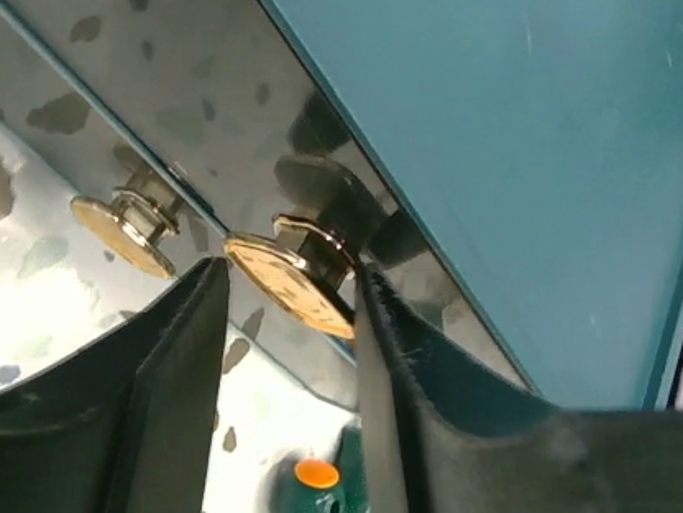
Input: To place the small brass knob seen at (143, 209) at the orange cap seen at (319, 474), which direction across the image would it travel, left or right?
Output: Right
Input: With respect to the image's vertical axis, is the small brass knob displaced down or up from the orange cap seen at (319, 474)?
Output: Up
Input: From the camera's point of view, does the small brass knob need to move closer or farther to get to the orange cap seen at (319, 474)?
Output: Farther
